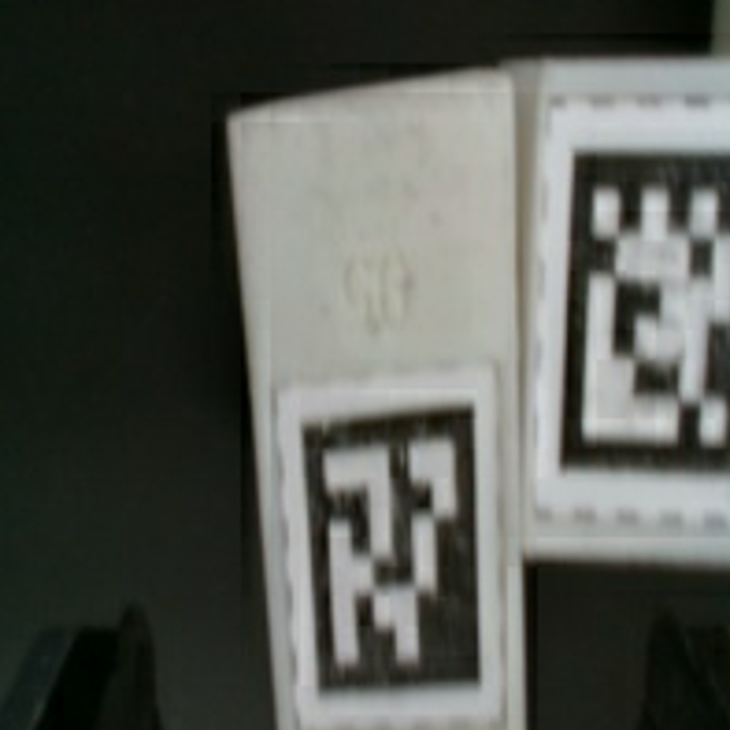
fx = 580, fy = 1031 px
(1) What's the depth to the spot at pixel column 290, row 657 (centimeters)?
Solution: 7.3
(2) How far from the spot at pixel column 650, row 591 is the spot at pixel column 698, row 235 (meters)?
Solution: 0.053
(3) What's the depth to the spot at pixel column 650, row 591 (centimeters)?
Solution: 10.2
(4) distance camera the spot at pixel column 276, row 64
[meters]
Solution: 0.092
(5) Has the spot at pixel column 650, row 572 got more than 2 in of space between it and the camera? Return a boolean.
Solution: true
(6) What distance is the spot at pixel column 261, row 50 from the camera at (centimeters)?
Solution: 9.2
